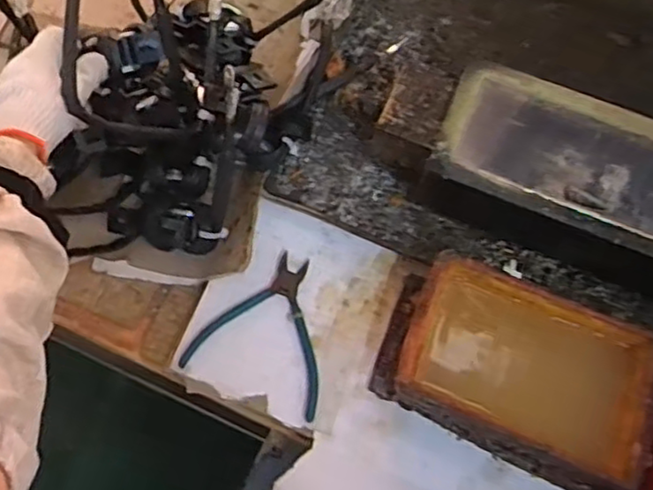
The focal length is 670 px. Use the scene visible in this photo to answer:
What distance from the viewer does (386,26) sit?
0.777m

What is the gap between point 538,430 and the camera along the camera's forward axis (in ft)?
2.348

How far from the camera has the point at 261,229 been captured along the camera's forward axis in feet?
2.179

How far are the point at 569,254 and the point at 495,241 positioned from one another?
69mm

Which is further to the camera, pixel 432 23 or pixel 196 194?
pixel 432 23

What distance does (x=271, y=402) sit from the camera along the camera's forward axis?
0.610 metres

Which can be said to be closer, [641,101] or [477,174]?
[477,174]

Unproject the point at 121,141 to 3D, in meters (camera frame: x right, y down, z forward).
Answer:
(-0.193, -0.097, 0.615)

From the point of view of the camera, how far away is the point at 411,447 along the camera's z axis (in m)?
0.603

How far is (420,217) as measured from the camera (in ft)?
2.262

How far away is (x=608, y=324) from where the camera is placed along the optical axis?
60.7cm

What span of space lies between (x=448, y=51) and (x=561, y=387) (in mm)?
383

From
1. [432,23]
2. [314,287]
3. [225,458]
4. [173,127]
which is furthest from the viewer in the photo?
[225,458]

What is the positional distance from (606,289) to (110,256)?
1.617 ft

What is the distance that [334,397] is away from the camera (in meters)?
0.612

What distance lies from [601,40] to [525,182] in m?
0.299

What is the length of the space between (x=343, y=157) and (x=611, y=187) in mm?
257

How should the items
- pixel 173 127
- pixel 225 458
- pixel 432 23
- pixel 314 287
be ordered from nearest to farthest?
pixel 173 127
pixel 314 287
pixel 432 23
pixel 225 458

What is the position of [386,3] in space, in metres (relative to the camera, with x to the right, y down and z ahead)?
(0.071, -0.288, 0.791)

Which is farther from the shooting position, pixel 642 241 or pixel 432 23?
pixel 432 23

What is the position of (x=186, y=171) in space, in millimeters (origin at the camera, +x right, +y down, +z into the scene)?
(-137, -72, 645)

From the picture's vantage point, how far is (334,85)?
686 millimetres

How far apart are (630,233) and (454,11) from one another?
33.4 centimetres
